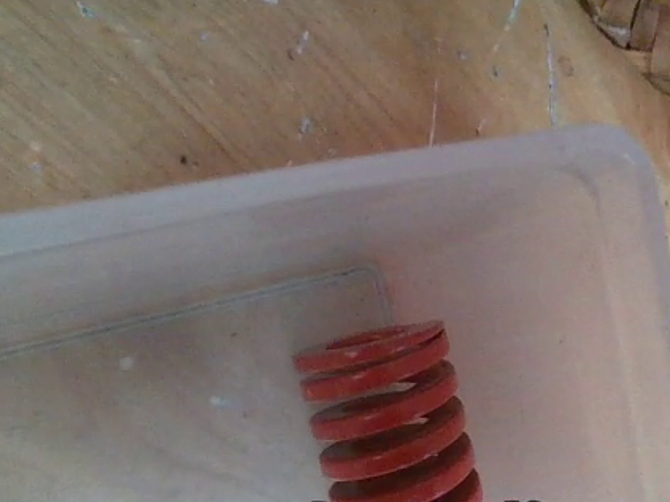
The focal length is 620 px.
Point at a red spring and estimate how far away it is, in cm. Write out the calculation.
Location: (407, 496)
Edge pixels: (329, 495), (474, 458)
Apparent size = √((474 − 329)² + (495 − 458)²) = 150 px
Physical size ≈ 2.7 cm
Depth = focal length × physical size ÷ apparent size = 620 × 2.7 ÷ 150 = 11.2 cm
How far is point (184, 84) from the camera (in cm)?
12.2
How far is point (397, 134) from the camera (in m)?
0.142
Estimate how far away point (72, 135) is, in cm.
11.4
